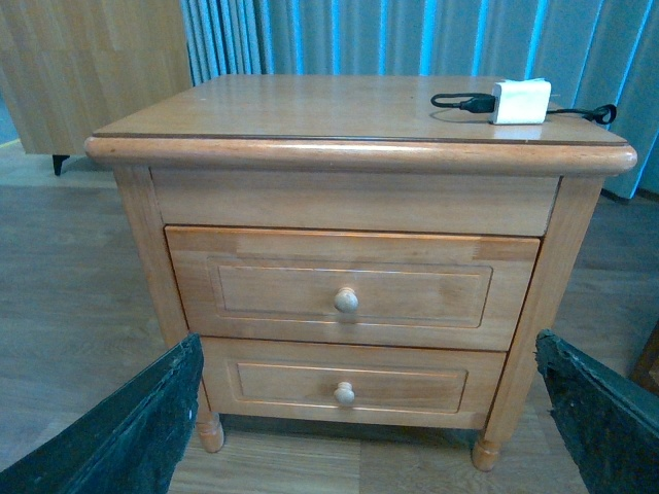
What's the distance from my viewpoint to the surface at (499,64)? 125.6 centimeters
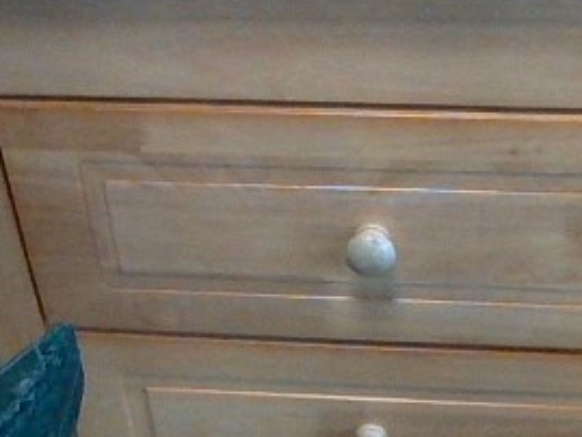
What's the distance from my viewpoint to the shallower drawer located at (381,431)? 52.3 centimeters
